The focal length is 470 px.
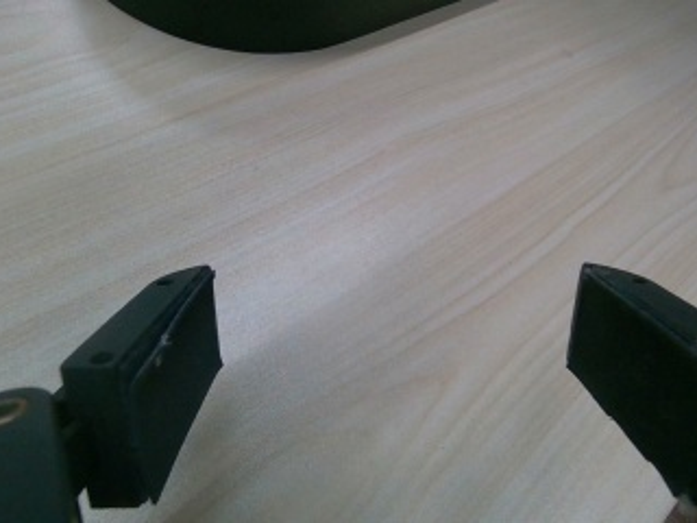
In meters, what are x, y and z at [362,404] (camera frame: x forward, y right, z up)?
(0.132, 0.004, -0.040)

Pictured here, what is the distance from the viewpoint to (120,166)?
0.487 feet

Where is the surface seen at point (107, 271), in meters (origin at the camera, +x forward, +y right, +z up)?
(0.133, -0.068, -0.003)

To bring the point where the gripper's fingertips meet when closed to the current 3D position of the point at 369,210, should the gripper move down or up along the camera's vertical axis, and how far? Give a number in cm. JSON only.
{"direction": "up", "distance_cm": 2.5}

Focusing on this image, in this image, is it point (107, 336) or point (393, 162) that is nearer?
point (107, 336)

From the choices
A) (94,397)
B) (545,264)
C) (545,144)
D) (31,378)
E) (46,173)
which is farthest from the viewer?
(545,144)

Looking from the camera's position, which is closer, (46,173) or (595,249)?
(46,173)

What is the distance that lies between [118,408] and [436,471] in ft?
0.304

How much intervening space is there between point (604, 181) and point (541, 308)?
74 millimetres

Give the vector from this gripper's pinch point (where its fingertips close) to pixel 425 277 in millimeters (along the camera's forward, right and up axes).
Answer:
(42, 16, 2)

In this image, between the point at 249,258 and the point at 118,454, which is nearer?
the point at 118,454

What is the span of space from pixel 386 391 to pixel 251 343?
41 millimetres

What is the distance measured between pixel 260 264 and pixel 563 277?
0.106 metres

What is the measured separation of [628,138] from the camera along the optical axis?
0.214 m

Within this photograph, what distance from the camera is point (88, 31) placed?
16.9 centimetres

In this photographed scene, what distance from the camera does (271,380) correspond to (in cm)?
12.9

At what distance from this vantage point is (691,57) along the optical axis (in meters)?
0.259

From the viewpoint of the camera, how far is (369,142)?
6.95 inches

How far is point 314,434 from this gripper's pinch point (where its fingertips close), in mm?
44

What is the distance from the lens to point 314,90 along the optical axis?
18.2 centimetres

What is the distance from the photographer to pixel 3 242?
5.10 inches

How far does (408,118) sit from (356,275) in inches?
2.93

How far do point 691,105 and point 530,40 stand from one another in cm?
9.1

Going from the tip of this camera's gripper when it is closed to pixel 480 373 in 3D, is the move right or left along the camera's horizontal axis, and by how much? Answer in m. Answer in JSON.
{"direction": "right", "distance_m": 0.031}

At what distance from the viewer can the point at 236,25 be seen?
17.2cm

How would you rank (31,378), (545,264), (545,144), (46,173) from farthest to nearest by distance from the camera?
(545,144), (545,264), (46,173), (31,378)

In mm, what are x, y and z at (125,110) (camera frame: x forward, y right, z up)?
(158, -75, 51)
